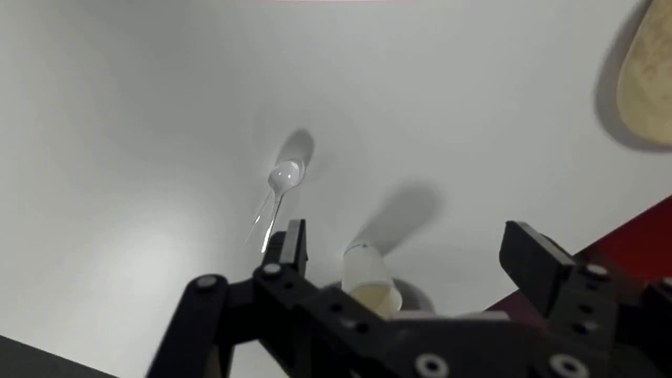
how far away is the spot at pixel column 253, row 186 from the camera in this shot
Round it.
About 44 centimetres
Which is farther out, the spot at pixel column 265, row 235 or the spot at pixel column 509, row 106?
The spot at pixel column 265, row 235
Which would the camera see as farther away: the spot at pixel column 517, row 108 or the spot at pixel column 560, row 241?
The spot at pixel column 560, row 241
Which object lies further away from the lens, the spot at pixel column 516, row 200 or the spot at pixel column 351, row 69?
The spot at pixel column 516, row 200
